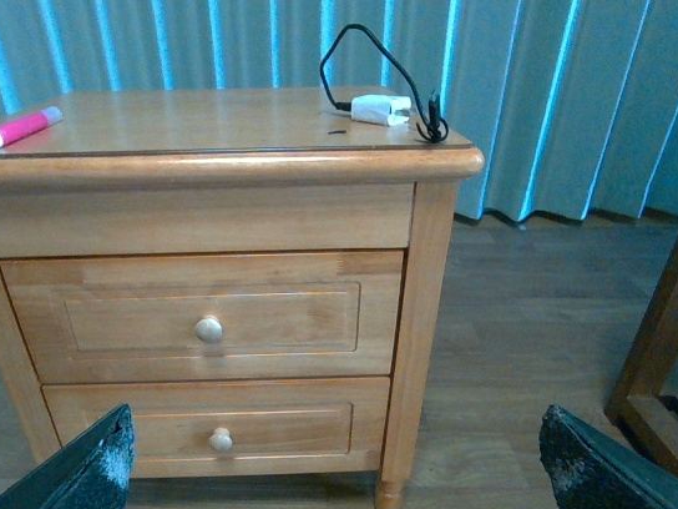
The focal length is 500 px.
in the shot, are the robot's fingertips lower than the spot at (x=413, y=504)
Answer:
No.
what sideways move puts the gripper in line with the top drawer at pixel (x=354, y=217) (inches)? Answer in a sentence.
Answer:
The TCP must translate sideways to align with the top drawer at pixel (x=354, y=217), by 1.9 inches to the right.
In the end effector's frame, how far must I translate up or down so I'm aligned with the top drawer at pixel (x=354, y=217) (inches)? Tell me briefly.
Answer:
It's 3.2 inches down in the gripper's frame.
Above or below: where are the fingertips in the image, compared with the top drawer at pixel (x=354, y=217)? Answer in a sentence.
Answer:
In the image, the fingertips are below the top drawer at pixel (x=354, y=217).
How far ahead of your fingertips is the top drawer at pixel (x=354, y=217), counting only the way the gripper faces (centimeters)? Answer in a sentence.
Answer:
The along-axis distance from the fingertips to the top drawer at pixel (x=354, y=217) works out to 33.7 centimeters.
